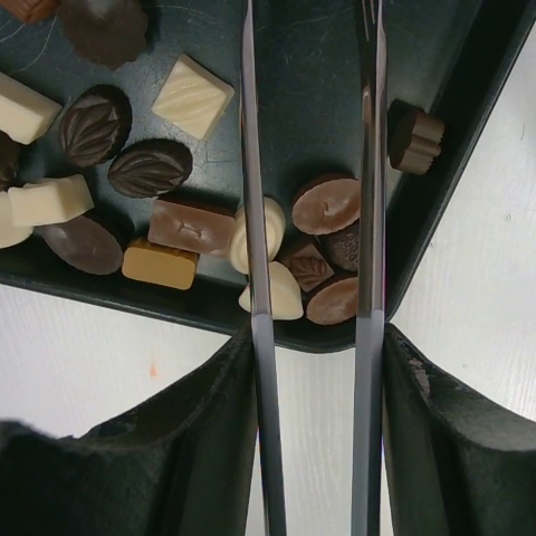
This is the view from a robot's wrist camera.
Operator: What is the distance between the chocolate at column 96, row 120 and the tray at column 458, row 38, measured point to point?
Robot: 15.6 centimetres
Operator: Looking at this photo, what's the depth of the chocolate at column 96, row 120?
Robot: 19.2 centimetres
